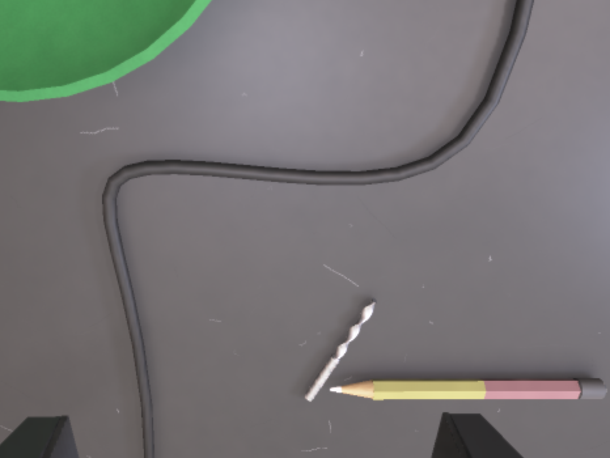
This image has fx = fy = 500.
Q: Distance from camera: which is greater, the pencil at pixel (x=478, y=389) or the spot at pixel (x=347, y=62)?
A: pencil at pixel (x=478, y=389)
Q: In three-dimensional space, how far apart are the spot at pixel (x=600, y=30) and the pencil at pixel (x=478, y=389)? [centimeters] No need to be exact. Digits only.
A: 16
Q: For this image, determine the depth of the spot at pixel (x=187, y=208). [centimeters] No need to be exact. Digits only.
A: 20
Q: Depth of the spot at pixel (x=415, y=300) from the viewer? [centimeters] No need to be exact. Digits only.
A: 23
Q: Looking at this photo, what's the depth of the spot at pixel (x=295, y=251)? [centimeters] No need to be exact. Digits only.
A: 21
Q: what depth is the spot at pixel (x=392, y=424) at
[centimeters] No need to be exact. Digits only.
A: 26
Q: Estimate the real-world distance between the spot at pixel (x=149, y=63) and the spot at pixel (x=415, y=300). [centimeters] No need to be exact. Digits only.
A: 15
